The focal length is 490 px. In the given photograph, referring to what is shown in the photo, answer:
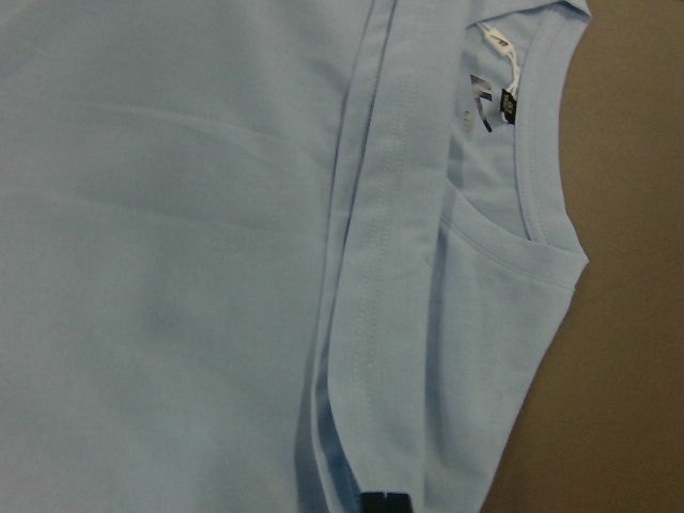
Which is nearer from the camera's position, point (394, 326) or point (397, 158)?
point (394, 326)

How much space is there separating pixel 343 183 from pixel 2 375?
176 millimetres

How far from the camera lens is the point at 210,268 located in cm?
23.2

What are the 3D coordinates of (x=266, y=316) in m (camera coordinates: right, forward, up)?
(-0.035, 0.227, -0.029)

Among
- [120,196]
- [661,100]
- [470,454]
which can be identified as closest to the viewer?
[470,454]

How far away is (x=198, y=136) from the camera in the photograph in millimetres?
255

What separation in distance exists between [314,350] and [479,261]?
0.092m

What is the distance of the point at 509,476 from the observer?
214 millimetres

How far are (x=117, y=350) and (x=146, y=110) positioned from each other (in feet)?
0.407

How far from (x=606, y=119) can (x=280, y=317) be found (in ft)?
0.705

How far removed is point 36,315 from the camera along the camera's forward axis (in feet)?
0.719

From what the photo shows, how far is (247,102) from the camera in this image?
264 mm

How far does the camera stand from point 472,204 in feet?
0.836

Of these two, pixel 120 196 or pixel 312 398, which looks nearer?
pixel 312 398

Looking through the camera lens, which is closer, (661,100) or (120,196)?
(120,196)

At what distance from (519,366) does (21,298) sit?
22.8 centimetres

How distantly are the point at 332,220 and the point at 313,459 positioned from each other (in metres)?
0.110

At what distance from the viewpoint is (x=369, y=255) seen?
9.49 inches

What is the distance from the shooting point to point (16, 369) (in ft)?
0.692

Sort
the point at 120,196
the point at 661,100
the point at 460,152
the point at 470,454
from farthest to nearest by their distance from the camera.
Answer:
the point at 661,100
the point at 460,152
the point at 120,196
the point at 470,454

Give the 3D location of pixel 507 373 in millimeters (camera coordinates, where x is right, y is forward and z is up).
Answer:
(76, 228, -55)

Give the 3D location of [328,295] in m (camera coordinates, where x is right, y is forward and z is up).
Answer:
(-0.007, 0.233, -0.019)

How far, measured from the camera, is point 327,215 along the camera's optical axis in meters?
0.248
